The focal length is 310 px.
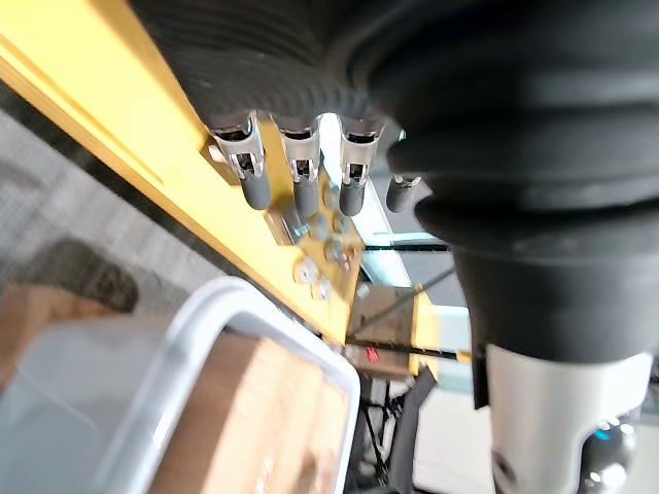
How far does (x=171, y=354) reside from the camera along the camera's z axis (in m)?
0.251

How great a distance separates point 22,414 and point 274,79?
1.447ft

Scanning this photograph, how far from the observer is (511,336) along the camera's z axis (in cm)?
6.4

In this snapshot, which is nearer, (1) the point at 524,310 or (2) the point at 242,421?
(1) the point at 524,310

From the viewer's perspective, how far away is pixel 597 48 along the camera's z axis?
0.124 feet

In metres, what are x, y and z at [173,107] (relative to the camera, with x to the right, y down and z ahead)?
(-0.280, -0.254, 0.531)

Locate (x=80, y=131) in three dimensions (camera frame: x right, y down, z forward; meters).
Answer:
(-0.351, -0.172, 0.425)

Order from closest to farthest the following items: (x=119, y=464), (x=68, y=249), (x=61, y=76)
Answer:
(x=119, y=464) → (x=61, y=76) → (x=68, y=249)

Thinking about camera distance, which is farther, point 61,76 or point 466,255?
point 61,76

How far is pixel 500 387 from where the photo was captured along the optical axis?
0.235ft

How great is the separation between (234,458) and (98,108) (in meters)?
0.481

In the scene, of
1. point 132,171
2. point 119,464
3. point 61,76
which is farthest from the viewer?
point 132,171

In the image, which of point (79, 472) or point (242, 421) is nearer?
point (79, 472)

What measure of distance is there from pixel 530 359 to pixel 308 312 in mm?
901

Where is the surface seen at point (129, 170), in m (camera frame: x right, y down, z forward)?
(-0.321, -0.134, 0.481)

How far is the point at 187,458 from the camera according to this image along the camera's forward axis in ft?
0.847

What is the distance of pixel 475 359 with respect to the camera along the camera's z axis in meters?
0.079

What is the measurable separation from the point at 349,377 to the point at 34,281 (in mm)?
562

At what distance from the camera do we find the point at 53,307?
43.0 cm

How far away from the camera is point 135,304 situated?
68.2cm

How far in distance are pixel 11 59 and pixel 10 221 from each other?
0.273 metres

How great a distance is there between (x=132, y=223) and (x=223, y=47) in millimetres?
735

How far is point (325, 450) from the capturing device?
18.56 inches
